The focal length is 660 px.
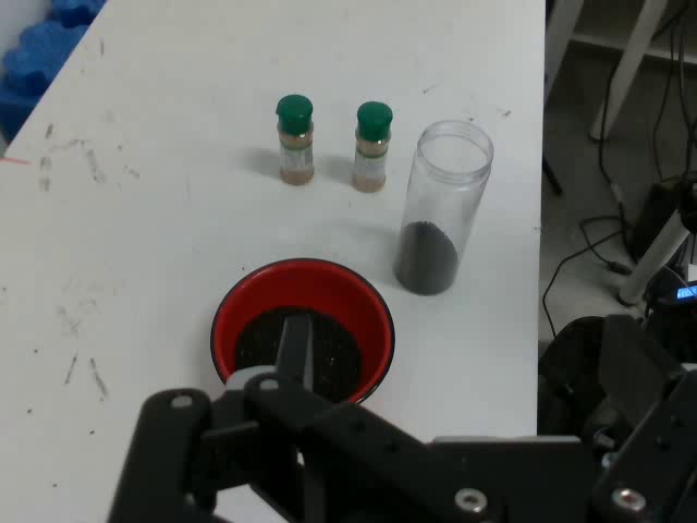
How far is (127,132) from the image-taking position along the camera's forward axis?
0.764 metres

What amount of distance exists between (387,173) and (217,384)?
305mm

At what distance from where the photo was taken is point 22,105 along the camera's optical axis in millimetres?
956

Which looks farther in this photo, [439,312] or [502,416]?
[439,312]

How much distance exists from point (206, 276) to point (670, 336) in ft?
2.095

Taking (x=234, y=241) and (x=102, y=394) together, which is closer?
(x=102, y=394)

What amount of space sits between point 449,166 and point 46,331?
396mm

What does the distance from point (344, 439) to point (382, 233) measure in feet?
1.935

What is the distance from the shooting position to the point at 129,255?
2.188 ft

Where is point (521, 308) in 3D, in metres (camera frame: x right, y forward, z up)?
(0.169, 0.651, -0.048)

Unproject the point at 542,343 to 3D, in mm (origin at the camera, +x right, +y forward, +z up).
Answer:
(362, 1238, -155)

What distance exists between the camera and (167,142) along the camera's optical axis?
75.7 cm

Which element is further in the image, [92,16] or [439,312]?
[92,16]

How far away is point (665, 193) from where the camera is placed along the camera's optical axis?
1.384m

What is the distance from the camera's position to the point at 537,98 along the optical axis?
0.823 m

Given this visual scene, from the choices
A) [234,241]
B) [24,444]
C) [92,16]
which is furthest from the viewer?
[92,16]

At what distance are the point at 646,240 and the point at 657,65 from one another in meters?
0.596

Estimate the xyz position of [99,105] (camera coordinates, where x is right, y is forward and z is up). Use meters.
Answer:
(-0.296, 0.787, 0.185)

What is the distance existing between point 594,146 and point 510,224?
0.933 meters

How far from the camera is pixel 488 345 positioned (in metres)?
0.626

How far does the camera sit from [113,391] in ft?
1.911

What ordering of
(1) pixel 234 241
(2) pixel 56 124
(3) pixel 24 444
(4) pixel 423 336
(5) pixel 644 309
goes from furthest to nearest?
(5) pixel 644 309 > (2) pixel 56 124 > (1) pixel 234 241 > (4) pixel 423 336 > (3) pixel 24 444

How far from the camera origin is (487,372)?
2.003 feet
